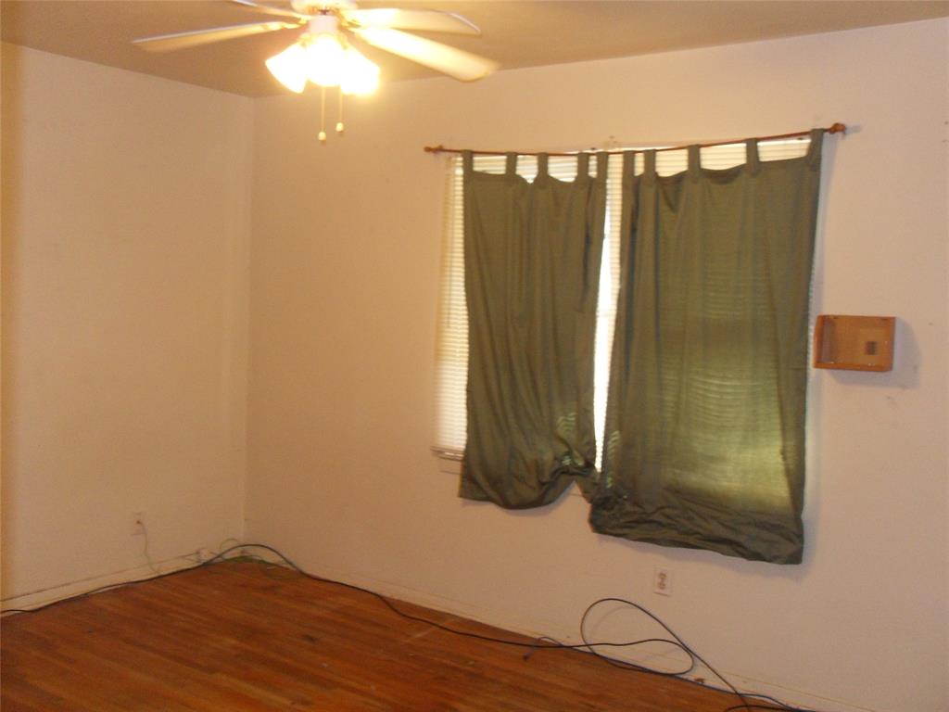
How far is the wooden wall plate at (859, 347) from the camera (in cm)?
330.6
